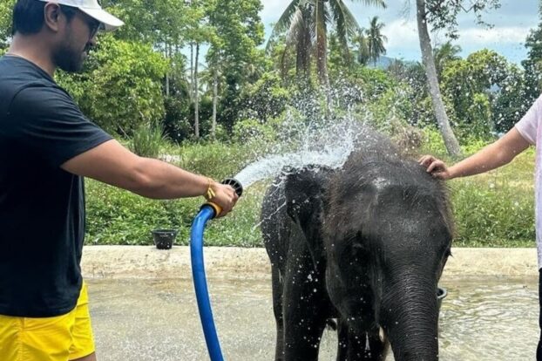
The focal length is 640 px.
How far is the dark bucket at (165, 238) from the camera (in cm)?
834.4
